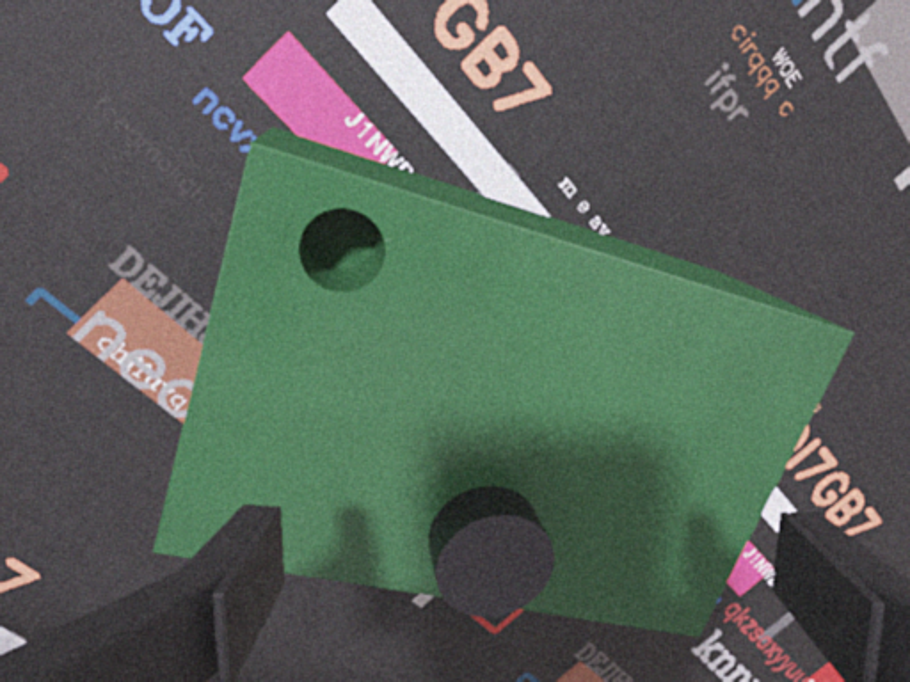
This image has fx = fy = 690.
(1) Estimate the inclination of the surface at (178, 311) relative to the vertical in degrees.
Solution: ~90°
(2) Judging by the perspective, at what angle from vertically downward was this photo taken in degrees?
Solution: ~22°
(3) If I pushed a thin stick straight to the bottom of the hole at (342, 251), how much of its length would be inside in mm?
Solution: ~24 mm
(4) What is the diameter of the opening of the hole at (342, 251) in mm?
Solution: ~20 mm
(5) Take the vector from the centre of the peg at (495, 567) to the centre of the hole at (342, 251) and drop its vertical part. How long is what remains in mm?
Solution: ~90 mm
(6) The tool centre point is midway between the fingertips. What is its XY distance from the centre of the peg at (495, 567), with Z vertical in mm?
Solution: ~43 mm
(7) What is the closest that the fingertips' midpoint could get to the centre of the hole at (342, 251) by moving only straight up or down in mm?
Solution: ~50 mm
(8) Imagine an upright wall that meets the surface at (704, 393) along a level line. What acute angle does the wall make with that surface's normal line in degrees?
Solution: ~0°
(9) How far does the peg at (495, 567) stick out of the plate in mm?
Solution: ~14 mm
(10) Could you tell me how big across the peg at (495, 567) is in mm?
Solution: ~32 mm
